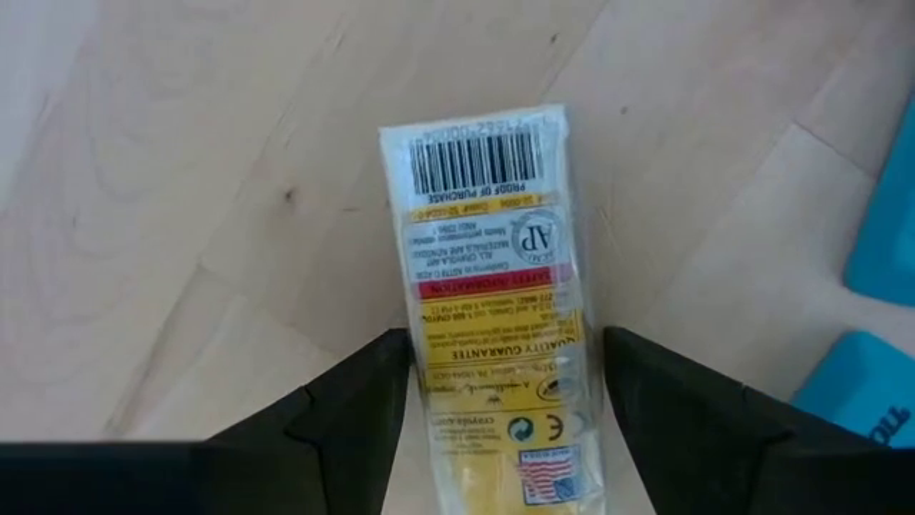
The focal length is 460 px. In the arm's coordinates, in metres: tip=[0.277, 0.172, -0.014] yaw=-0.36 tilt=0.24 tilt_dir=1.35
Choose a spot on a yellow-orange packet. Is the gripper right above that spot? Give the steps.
Yellow-orange packet: at (486, 245)
Spot straight below the gripper: (503, 342)
Gap right in the picture: about -0.004 m
Gap up in the picture: about 0.025 m
Picture right, in the arm's axes = (cos(yaw), sin(yaw)) = (cos(-0.36), sin(-0.36)) = (0.936, -0.352)
Picture up, in the arm's axes = (-sin(yaw), cos(yaw)) = (0.352, 0.936)
Move = gap right * picture right + gap up * picture up = -0.004 * (0.936, -0.352) + 0.025 * (0.352, 0.936) = (0.005, 0.025) m
Target = tip + move = (0.277, 0.172) + (0.005, 0.025) = (0.282, 0.197) m
Distance to move = sqrt(0.005^2 + 0.025^2) = 0.025 m
Lined up (within 0.02 m)? 0.025 >= 0.02, so no
